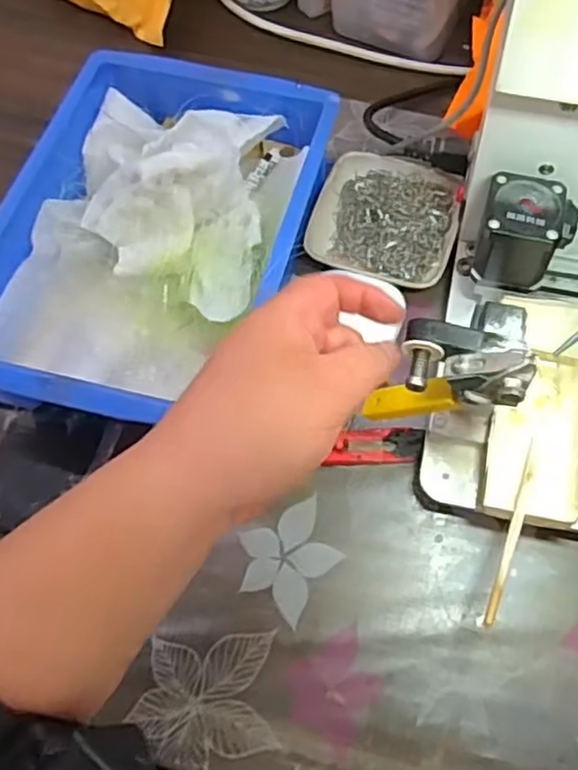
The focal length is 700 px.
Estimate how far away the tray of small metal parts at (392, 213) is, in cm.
48.6
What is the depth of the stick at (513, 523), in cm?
36.1
